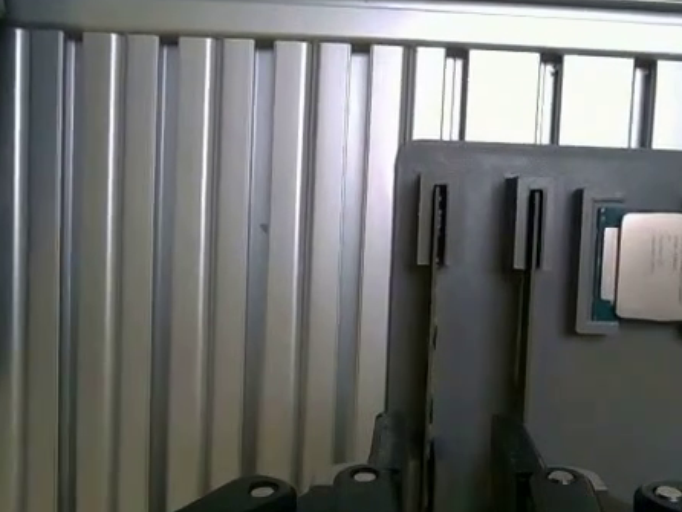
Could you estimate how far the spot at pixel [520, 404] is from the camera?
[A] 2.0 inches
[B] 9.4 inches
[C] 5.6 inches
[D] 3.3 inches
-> [B]
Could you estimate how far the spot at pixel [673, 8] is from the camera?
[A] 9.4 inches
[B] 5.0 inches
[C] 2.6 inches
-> [A]
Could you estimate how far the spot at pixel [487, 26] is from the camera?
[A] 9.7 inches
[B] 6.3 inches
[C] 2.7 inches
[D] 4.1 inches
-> [A]
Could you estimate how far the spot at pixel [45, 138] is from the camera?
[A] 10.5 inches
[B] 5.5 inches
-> [A]
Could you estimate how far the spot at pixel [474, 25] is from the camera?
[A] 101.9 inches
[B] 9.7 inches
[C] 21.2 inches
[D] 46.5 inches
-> [B]
